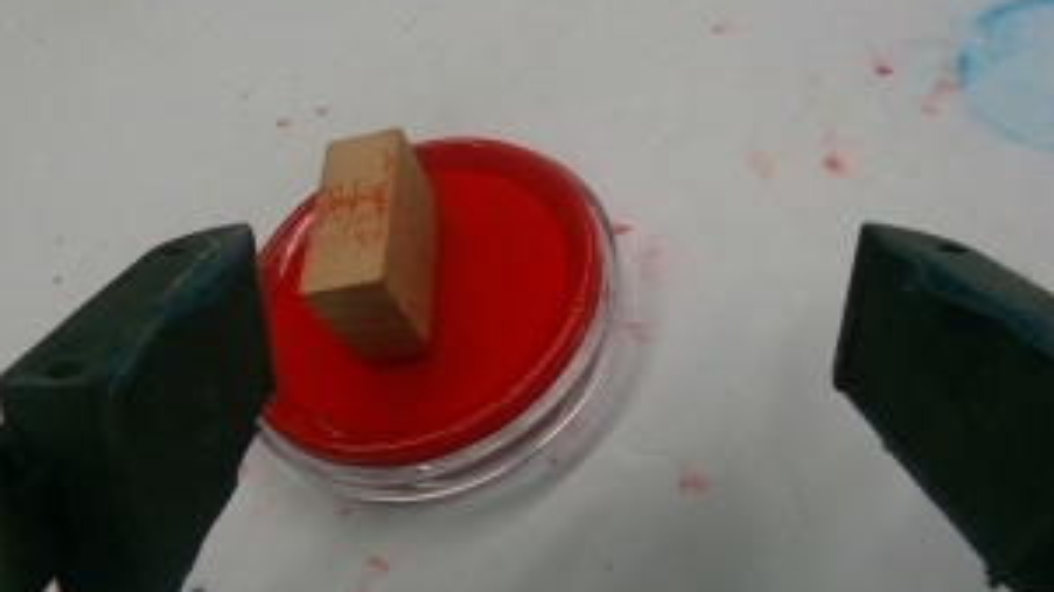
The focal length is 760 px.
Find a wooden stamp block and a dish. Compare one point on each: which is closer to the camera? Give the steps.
Wooden stamp block: pixel (372, 243), depth ≈ 12.5 cm
Dish: pixel (509, 271), depth ≈ 14.6 cm
Comparison: 12.5 < 14.6
Closer to the camera: wooden stamp block
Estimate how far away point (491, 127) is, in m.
0.19
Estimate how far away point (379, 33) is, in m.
0.23
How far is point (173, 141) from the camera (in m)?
0.23
